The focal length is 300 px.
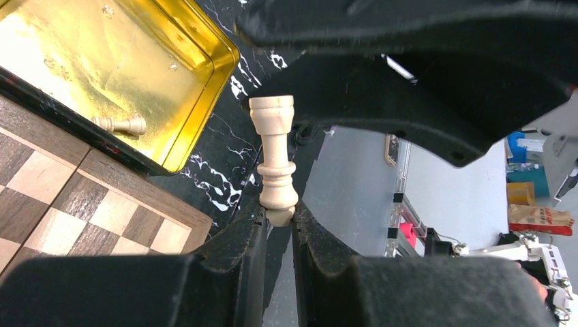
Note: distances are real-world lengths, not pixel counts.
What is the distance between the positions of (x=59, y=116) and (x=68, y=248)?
0.331ft

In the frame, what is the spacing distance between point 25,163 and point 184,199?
15.0 cm

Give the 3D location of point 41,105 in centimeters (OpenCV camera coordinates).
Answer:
(-17.4, -4.3, 20.9)

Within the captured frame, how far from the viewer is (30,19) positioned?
0.766 feet

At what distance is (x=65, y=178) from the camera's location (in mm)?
227

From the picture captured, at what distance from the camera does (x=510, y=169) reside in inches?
83.12

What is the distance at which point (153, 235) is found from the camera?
278mm

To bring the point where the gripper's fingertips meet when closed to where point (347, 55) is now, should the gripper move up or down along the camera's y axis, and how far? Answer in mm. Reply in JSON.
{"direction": "up", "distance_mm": 75}

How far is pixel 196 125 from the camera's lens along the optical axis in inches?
12.22

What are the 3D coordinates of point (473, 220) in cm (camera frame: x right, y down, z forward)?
(106.0, 30.2, 163.1)

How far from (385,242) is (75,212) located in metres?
0.708

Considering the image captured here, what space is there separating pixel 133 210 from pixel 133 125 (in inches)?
3.13

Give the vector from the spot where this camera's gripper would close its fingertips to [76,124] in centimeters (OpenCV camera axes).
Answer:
(-15.4, -4.9, 7.1)

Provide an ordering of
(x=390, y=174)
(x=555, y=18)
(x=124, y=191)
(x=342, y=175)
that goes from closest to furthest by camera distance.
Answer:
1. (x=555, y=18)
2. (x=124, y=191)
3. (x=342, y=175)
4. (x=390, y=174)

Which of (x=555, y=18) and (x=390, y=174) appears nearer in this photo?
(x=555, y=18)

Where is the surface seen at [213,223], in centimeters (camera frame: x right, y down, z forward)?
(-8.6, 6.9, 36.0)

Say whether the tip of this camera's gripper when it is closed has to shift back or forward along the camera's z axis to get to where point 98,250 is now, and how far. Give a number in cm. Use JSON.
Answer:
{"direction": "forward", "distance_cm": 9.2}

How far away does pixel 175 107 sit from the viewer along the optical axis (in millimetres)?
328

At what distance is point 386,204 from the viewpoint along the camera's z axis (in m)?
0.790

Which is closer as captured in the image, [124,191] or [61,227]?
[61,227]

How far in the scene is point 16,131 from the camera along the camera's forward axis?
0.207 metres

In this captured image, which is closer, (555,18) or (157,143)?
(555,18)

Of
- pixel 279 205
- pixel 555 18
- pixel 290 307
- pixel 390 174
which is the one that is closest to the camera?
pixel 555 18

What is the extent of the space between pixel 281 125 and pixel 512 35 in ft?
0.258

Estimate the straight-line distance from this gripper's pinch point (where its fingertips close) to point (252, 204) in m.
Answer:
0.026

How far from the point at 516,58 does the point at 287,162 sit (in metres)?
0.086

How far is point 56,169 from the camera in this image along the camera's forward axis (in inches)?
8.79
